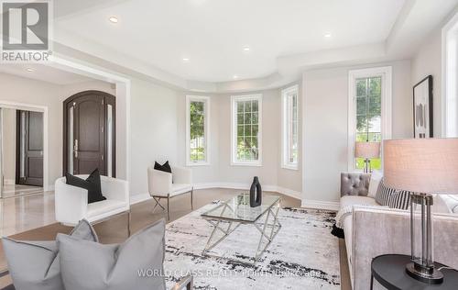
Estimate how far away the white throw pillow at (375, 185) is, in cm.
348.8
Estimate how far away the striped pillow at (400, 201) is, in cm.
253.0
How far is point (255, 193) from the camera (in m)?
3.146
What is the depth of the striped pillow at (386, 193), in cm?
297.9
